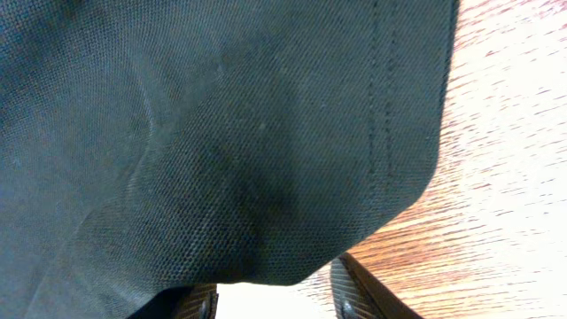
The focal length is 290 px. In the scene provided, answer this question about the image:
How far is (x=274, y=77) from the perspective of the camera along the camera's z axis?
76mm

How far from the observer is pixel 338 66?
2.95 inches

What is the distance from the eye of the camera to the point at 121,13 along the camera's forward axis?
8.8cm

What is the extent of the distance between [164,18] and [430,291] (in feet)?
0.397

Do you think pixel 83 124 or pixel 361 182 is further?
pixel 83 124

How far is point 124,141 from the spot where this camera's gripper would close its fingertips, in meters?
0.068

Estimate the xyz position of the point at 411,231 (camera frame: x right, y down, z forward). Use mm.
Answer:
(41, 23, 90)

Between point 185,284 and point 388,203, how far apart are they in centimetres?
5.6

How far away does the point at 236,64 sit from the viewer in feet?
0.262

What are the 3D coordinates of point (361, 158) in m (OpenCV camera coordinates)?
(0.021, 0.000, 0.076)

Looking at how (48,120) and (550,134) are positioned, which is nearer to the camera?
(550,134)

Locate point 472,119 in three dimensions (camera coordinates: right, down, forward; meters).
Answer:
(0.053, -0.011, 0.078)

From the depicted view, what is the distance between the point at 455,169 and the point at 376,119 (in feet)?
0.096

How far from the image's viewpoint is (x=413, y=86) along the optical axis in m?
0.076

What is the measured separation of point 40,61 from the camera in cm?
9.6

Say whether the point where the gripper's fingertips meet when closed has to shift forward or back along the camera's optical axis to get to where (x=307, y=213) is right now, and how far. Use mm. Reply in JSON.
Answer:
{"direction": "back", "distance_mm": 20}

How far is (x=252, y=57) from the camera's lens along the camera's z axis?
0.079m

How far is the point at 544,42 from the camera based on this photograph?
71 millimetres

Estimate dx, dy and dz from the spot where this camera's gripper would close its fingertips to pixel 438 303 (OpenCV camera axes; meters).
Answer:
(0.053, 0.013, 0.000)

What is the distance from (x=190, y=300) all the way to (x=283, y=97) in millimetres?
54

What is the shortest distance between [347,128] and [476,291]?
7.0cm

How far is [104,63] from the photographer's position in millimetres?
95

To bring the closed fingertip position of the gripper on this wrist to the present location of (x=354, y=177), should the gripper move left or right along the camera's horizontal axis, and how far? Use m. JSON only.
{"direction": "right", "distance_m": 0.020}

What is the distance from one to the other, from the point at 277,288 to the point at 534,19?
109 mm
